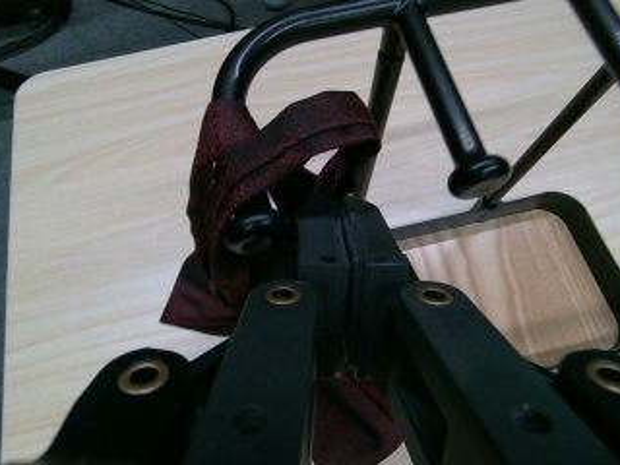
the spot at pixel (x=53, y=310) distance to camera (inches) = 11
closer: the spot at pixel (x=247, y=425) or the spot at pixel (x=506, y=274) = spot at pixel (x=247, y=425)
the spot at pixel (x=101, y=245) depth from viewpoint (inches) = 11
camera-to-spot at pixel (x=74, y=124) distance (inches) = 13
